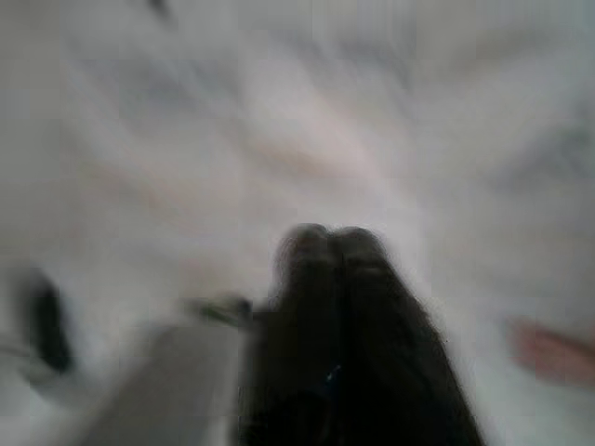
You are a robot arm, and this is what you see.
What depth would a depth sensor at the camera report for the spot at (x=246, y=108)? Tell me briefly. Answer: 605mm, roughly.
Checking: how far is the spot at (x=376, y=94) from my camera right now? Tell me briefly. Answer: About 612mm from the camera.
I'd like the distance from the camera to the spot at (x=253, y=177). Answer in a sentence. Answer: I'd estimate 614mm.
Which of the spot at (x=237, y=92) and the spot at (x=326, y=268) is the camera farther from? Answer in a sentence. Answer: The farther one is the spot at (x=237, y=92).
